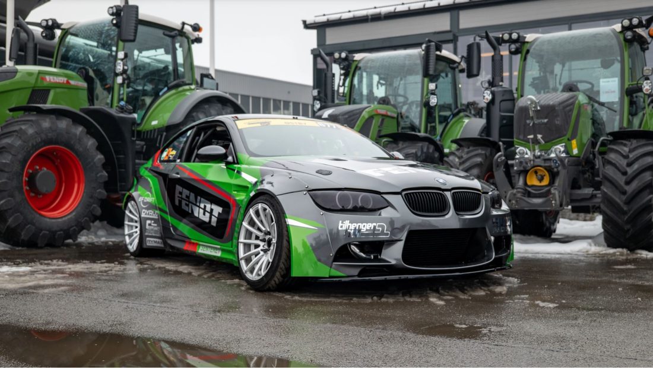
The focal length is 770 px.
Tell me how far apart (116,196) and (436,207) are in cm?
592

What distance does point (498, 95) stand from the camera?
36.2 ft

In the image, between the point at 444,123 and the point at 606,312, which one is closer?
the point at 606,312

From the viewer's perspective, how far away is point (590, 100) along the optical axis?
10141mm

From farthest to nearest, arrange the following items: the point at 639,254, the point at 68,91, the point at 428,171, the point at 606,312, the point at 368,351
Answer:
the point at 68,91
the point at 639,254
the point at 428,171
the point at 606,312
the point at 368,351

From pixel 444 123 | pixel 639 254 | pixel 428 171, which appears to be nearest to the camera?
pixel 428 171

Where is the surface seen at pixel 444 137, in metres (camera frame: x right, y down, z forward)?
(2.05, -0.81, 13.37)

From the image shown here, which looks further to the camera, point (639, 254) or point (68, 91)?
point (68, 91)

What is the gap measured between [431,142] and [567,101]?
2.74 m

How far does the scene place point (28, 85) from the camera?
10.1 m

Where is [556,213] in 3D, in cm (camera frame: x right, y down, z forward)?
(323, 41, 1082)

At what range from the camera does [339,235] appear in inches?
224

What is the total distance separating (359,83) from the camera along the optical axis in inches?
545

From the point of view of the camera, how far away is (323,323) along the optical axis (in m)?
4.79

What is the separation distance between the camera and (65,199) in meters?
9.81

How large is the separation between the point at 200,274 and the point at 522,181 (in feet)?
14.0

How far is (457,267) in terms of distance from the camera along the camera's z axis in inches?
236

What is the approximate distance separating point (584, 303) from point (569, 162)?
4.13m

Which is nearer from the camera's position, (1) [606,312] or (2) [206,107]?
(1) [606,312]

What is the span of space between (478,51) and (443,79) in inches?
101

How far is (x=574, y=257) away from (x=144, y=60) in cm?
684

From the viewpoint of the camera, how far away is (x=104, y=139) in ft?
33.9

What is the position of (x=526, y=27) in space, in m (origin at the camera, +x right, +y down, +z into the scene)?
(6.16, -4.82, 23.66)
